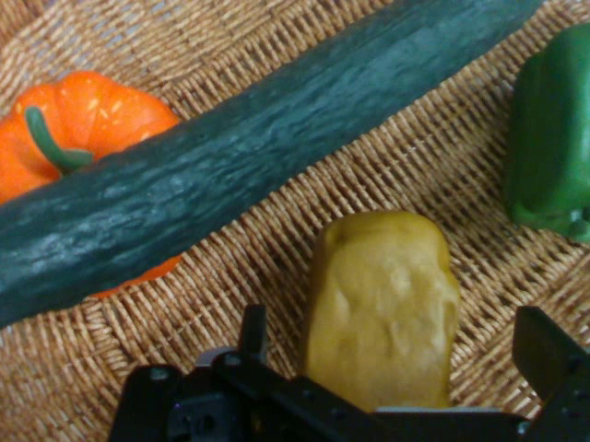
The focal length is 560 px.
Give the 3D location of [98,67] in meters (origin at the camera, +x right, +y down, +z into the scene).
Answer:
(-0.084, -0.065, 0.239)

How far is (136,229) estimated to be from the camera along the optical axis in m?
0.151

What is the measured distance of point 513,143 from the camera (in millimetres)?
234

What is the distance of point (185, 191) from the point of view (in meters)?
0.160

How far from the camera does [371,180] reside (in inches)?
9.78

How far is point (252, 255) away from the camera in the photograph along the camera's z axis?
0.238 metres

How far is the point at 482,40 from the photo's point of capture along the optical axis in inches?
8.89

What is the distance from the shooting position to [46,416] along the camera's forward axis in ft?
0.673

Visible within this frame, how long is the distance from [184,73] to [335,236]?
0.365 ft

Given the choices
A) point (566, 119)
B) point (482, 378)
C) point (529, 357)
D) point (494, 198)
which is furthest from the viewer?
point (494, 198)

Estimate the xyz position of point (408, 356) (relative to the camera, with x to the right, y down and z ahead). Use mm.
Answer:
(37, 45, 182)

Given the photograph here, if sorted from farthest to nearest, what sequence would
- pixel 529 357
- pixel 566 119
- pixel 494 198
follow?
1. pixel 494 198
2. pixel 566 119
3. pixel 529 357

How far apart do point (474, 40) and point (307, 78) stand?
0.257 ft

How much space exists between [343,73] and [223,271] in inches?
3.82

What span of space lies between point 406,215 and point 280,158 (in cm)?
5.5

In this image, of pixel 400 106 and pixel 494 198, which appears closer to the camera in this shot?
pixel 400 106

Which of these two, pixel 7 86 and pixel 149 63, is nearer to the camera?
pixel 7 86

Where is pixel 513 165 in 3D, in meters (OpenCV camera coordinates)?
(0.089, -0.023, 0.229)

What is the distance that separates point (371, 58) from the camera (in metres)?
0.198

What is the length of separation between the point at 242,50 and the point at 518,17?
0.121 meters

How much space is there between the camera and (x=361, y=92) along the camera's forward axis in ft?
0.637

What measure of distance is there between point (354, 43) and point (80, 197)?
0.111 m
